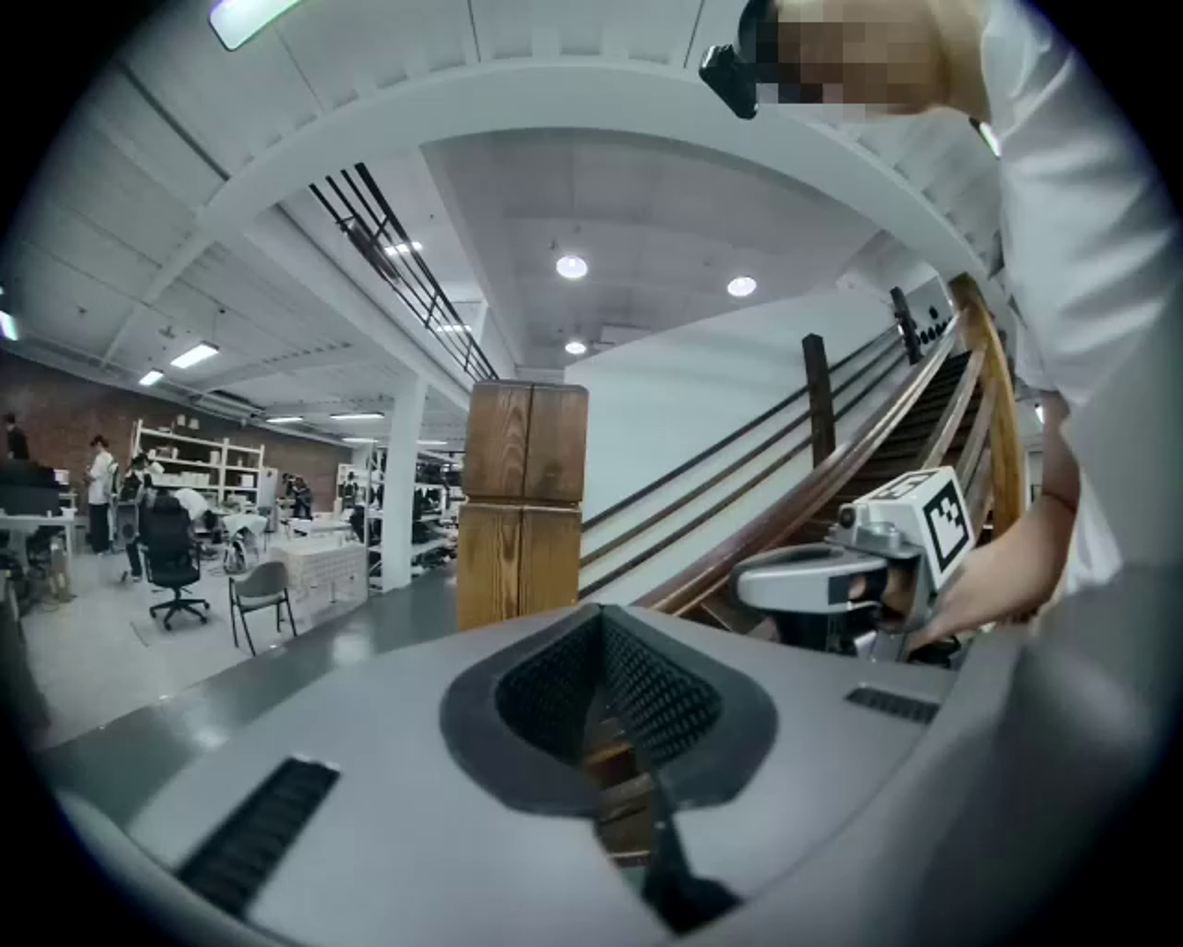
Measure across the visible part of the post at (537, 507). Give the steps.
Physical size ≈ 13.9 cm
Edge pixels: (466, 504), (581, 510)
Size in pixels = √((581 - 466)² + (510 - 504)²) = 115 px
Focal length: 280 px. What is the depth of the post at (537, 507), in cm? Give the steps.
Distance from the camera = focal length × physical size / size in pixels = 280 × 13.9 / 115 = 33.8 cm
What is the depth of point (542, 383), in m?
0.340
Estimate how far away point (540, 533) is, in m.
0.326
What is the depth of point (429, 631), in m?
1.814
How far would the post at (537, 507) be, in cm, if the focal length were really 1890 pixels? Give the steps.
Distance from the camera = focal length × physical size / size in pixels = 1890 × 13.9 / 115 = 228.4 cm
